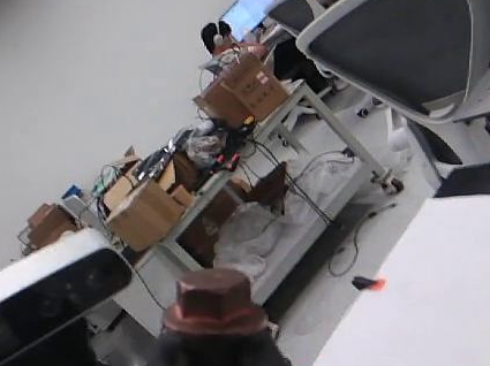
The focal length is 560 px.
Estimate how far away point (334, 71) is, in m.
1.411
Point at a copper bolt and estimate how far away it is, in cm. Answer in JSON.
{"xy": [216, 305], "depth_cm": 10.2}
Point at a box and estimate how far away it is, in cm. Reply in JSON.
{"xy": [143, 219], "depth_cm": 223.1}
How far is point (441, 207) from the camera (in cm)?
80.6
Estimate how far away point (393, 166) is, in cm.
274.0
